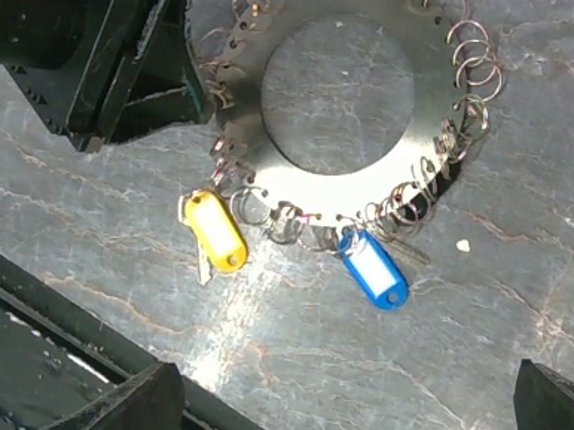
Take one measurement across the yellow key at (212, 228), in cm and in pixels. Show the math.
Real span ~ 5.1 cm
Edge pixels: (198, 189), (228, 273)
Span in the image = sqrt((228 - 198)**2 + (273 - 189)**2) = 89 px
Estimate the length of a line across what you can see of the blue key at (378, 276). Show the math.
Real span ~ 5.0 cm
Edge pixels: (346, 231), (399, 306)
Span in the image = sqrt((399 - 346)**2 + (306 - 231)**2) = 92 px
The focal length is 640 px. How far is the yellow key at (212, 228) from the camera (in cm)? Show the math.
Depth = focal length * real span / span in the image = 640 * 5.1 / 89 = 36.7 cm
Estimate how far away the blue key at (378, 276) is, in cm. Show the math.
Depth = focal length * real span / span in the image = 640 * 5.0 / 92 = 34.8 cm
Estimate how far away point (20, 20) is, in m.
0.22
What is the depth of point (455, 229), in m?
0.34
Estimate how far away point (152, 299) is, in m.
0.38
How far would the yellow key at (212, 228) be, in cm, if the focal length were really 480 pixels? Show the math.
Depth = focal length * real span / span in the image = 480 * 5.1 / 89 = 27.5 cm
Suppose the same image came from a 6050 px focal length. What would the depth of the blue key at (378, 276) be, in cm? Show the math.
Depth = focal length * real span / span in the image = 6050 * 5.0 / 92 = 328.8 cm
